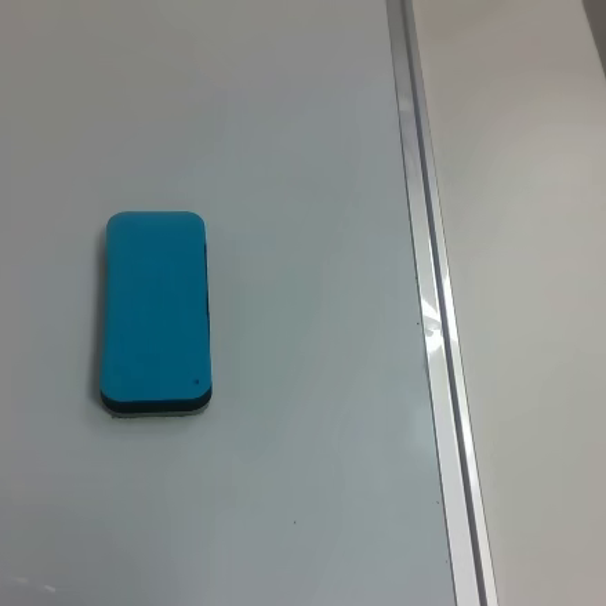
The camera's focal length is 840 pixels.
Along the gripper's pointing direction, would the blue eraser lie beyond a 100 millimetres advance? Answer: yes
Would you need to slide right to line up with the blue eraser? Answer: no
